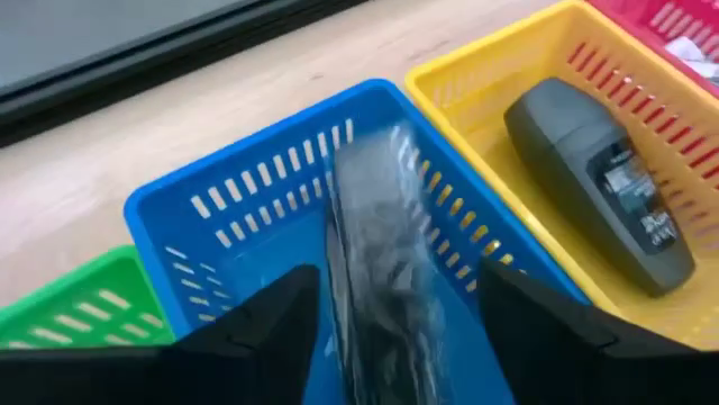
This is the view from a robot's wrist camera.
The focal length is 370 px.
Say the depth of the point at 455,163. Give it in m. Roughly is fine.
Roughly 0.14 m

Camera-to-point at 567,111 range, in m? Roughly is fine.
Roughly 0.17 m

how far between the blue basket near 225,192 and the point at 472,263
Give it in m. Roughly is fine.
Roughly 0.11 m

